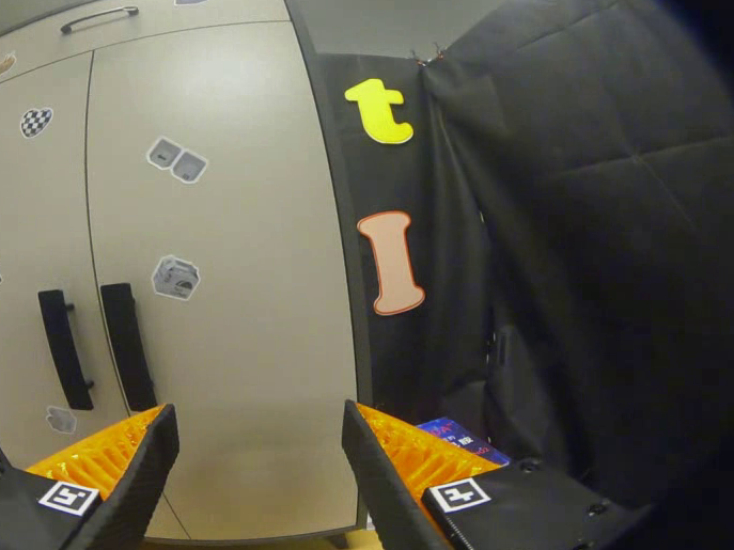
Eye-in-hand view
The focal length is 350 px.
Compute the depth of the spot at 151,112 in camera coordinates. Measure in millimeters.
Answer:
~265 mm.
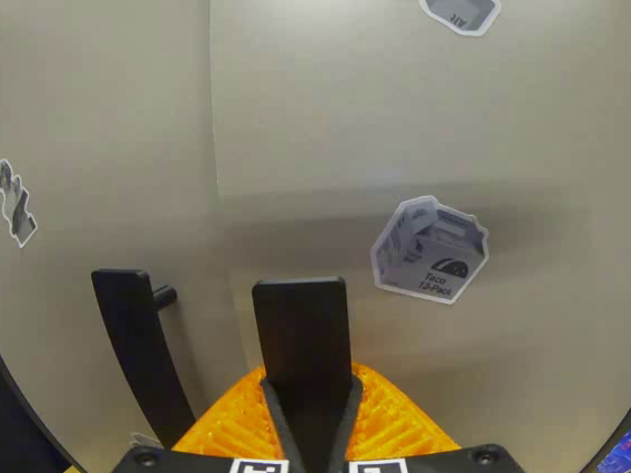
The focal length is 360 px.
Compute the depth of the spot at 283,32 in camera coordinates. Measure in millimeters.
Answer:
~125 mm.
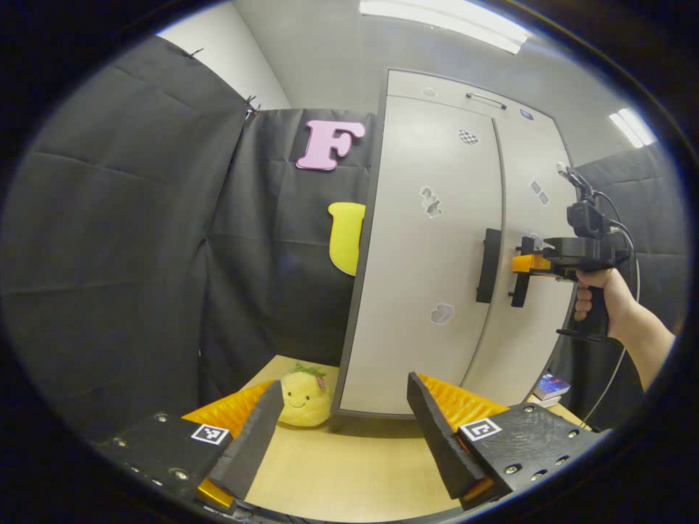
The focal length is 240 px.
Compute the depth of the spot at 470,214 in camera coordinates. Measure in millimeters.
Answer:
~424 mm.
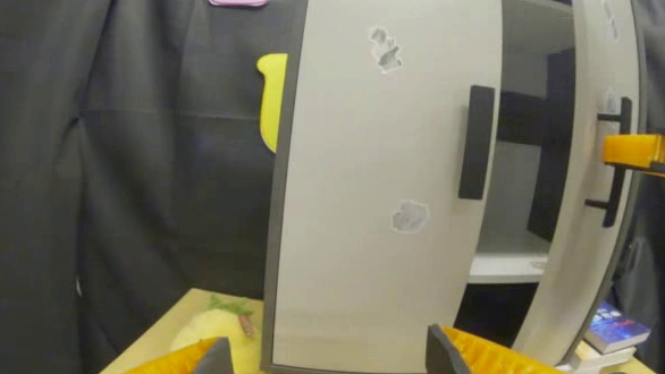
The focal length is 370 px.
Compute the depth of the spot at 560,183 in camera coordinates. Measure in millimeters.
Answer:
~692 mm.
